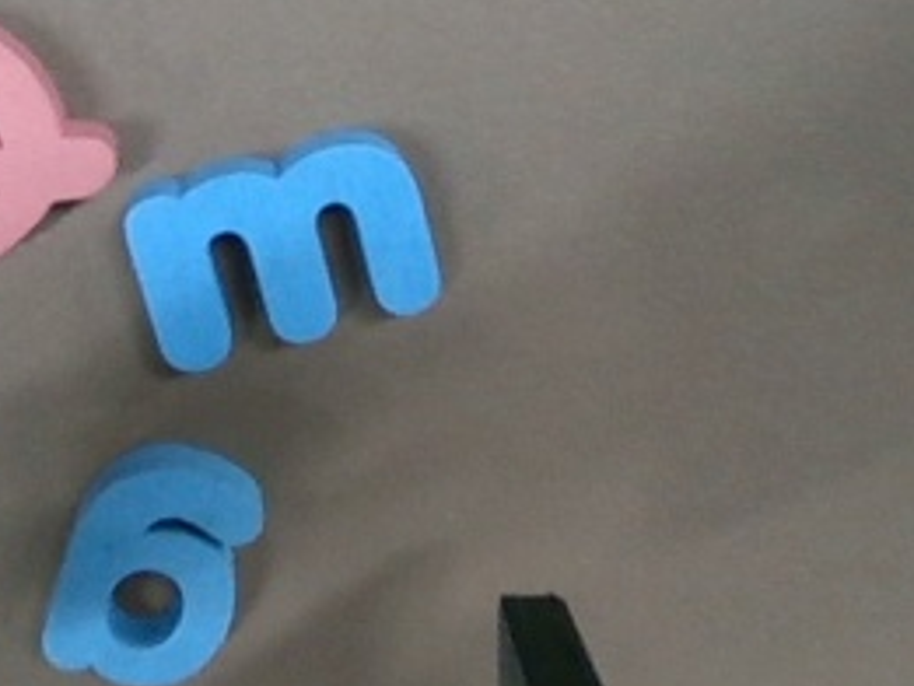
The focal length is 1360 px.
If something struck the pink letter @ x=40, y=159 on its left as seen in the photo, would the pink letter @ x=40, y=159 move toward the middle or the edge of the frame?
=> the middle
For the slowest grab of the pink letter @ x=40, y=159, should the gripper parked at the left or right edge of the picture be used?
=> right
